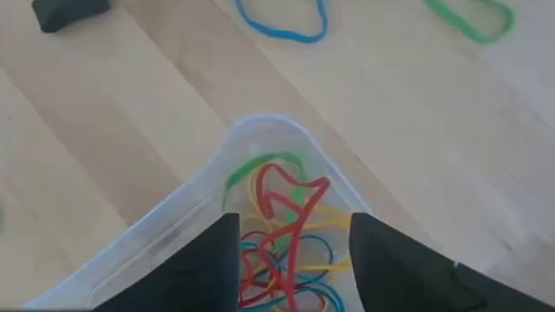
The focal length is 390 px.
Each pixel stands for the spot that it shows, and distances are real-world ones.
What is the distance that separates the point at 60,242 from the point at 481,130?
0.28 m

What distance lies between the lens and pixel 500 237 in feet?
0.78

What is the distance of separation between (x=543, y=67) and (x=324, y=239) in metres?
0.17

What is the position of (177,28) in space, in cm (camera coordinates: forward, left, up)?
(25.6, 6.6, 8.5)

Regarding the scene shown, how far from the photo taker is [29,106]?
25.9cm

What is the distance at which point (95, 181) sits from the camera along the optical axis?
25.4 centimetres

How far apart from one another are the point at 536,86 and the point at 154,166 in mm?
239

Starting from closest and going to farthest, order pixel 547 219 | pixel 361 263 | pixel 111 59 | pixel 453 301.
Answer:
pixel 453 301 → pixel 361 263 → pixel 547 219 → pixel 111 59

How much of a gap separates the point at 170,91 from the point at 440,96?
170 millimetres

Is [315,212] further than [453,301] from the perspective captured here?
Yes

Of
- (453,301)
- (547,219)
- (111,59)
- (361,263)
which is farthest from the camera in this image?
(111,59)

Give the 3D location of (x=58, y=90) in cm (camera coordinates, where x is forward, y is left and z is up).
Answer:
(25.9, 15.1, 4.5)

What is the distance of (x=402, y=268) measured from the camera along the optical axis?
75mm

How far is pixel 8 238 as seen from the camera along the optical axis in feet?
0.84

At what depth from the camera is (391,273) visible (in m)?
0.08

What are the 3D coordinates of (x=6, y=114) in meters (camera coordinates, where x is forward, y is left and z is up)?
(0.260, 0.189, 0.029)

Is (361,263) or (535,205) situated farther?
(535,205)

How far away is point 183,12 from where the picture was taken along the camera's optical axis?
257 mm

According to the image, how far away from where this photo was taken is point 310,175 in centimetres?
24.6

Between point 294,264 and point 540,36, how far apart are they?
0.654 ft

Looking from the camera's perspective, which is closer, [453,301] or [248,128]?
[453,301]

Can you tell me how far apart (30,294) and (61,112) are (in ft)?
0.41

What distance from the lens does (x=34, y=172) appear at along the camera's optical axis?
0.842ft
